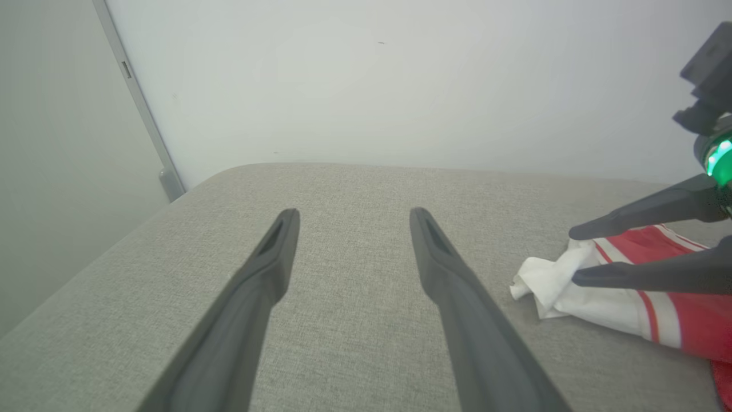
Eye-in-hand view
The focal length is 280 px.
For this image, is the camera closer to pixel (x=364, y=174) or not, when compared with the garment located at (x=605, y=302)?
No
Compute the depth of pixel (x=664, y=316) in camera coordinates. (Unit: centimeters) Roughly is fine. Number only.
16
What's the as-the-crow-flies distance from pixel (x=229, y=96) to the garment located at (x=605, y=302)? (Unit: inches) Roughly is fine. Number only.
29
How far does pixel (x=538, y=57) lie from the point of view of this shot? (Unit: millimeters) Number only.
464
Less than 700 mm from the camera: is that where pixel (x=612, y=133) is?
Yes
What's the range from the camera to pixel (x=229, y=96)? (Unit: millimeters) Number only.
645
